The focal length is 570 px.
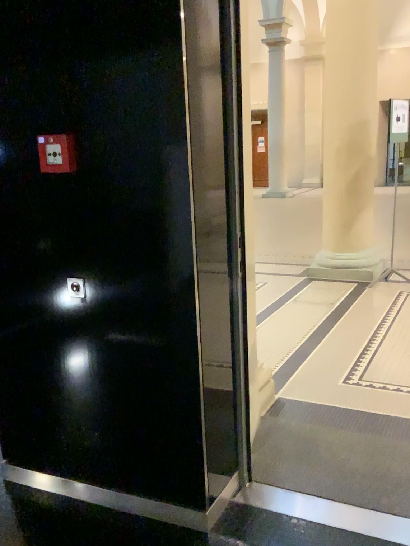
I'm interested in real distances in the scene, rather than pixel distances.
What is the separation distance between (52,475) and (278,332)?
2414 millimetres

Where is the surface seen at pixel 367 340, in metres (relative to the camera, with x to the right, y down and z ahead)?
(1.22, 0.51, 4.26)

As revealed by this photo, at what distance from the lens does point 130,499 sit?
7.74ft

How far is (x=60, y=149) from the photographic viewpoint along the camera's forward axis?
2.08 meters

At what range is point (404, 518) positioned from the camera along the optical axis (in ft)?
7.30

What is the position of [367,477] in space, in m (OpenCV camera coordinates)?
(0.72, 0.92, 2.51)

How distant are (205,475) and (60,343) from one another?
80 centimetres

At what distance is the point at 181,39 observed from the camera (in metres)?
1.86

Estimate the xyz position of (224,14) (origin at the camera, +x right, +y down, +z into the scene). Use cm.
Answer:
(7, -92, 207)

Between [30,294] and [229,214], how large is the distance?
2.89 feet

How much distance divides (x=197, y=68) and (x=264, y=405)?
200 cm

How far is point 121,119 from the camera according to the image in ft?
6.50

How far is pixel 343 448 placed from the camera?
2770 millimetres

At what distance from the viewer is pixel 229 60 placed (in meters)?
2.11

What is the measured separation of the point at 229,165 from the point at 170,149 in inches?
13.3

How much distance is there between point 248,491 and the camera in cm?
244

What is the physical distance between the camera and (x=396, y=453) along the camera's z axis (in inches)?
106
